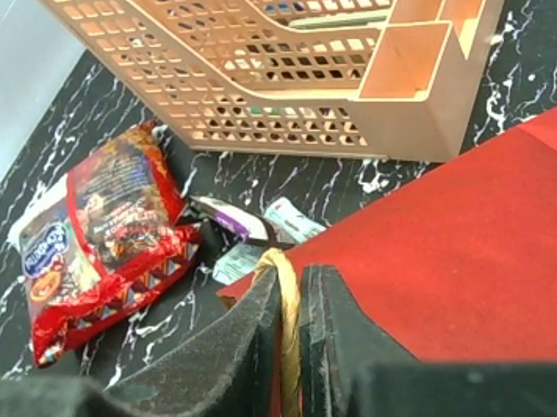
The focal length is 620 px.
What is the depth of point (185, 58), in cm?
53.9
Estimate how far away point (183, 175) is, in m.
0.689
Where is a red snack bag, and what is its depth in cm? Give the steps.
Position in the image: (104, 247)
Opposite edges: (25, 286), (178, 192)
Apparent size = √((178 - 25)² + (286 - 192)²) = 180 px
Physical size ≈ 18.1 cm
Depth = focal length × physical size / apparent size = 620 × 18.1 / 180 = 62.3 cm
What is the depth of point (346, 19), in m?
0.644
